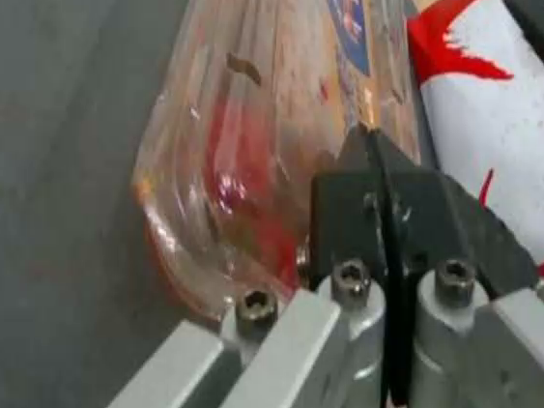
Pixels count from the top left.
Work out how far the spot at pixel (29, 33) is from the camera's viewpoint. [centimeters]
11.0 centimeters.
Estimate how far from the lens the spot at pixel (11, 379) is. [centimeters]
9.0 centimeters.
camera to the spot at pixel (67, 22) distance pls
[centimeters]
11.9 centimeters.
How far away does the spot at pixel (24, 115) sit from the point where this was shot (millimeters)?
104 millimeters.
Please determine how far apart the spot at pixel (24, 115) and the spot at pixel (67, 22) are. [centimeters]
2.4 centimeters.
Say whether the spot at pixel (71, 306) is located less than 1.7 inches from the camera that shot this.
No.
